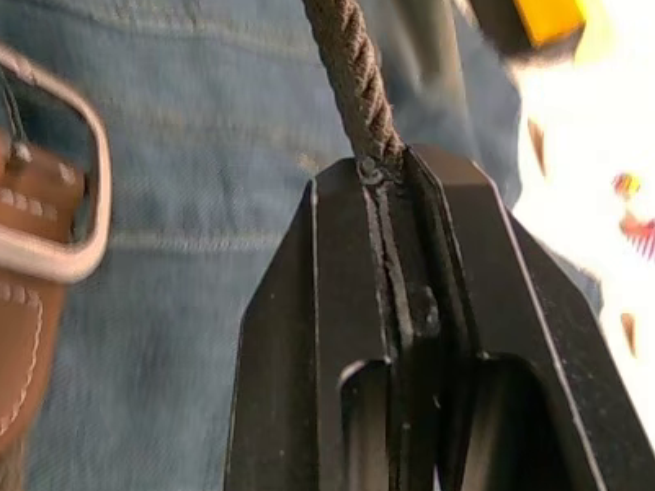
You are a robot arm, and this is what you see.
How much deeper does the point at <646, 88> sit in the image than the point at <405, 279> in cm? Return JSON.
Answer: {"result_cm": 48.3}
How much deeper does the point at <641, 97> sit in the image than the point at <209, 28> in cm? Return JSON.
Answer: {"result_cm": 34.5}
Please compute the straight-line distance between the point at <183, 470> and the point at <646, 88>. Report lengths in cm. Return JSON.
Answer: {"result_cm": 54.4}
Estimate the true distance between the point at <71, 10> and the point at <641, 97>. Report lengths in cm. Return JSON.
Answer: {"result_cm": 52.6}
